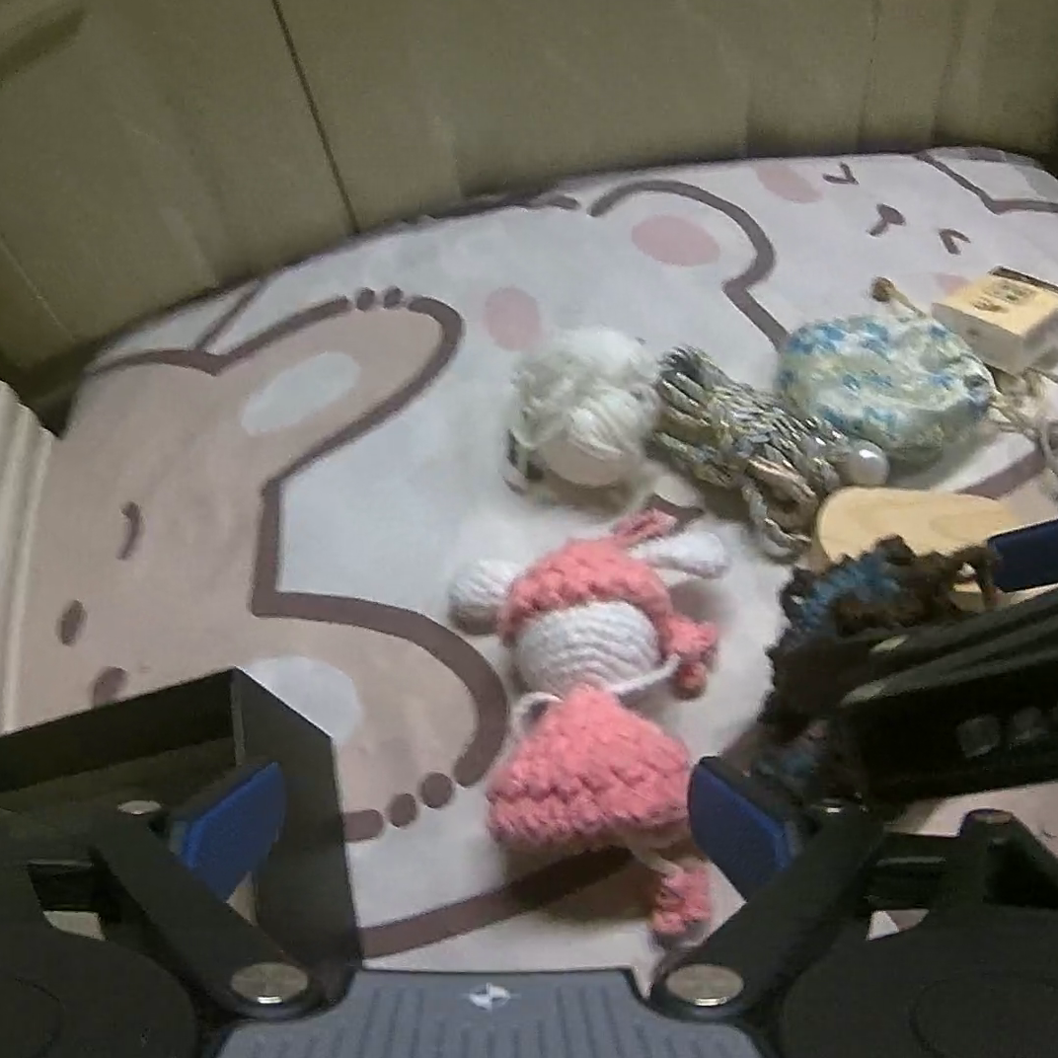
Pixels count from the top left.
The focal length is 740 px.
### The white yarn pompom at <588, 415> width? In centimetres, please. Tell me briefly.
Probably around 5.4 centimetres.

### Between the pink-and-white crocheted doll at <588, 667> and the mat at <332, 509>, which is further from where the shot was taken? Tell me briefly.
The mat lies farther out.

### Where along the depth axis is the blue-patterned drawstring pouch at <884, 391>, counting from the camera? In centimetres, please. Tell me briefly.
It's 26.1 centimetres away.

